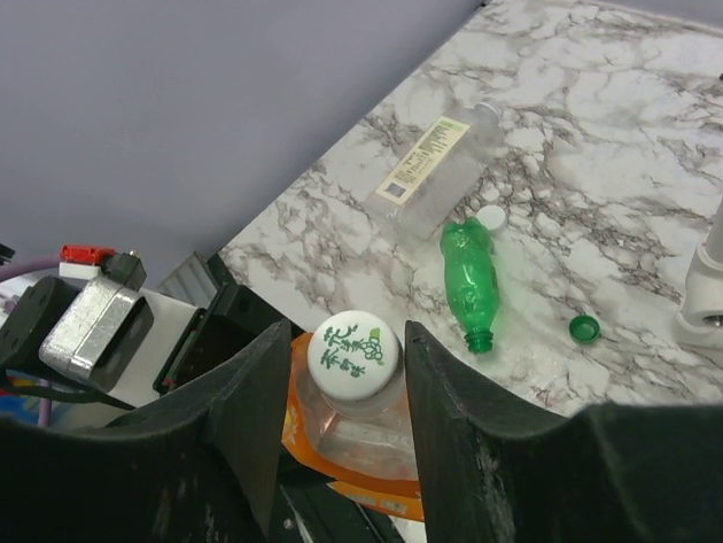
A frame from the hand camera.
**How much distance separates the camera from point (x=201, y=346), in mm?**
It's 233 mm away.

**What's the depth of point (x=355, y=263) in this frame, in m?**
It's 0.652 m away.

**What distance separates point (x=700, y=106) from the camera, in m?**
Maybe 0.544 m.

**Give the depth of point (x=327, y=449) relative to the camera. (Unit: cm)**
Maybe 17.7 cm.

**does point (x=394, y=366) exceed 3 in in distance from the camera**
Yes

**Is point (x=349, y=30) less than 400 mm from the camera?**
No

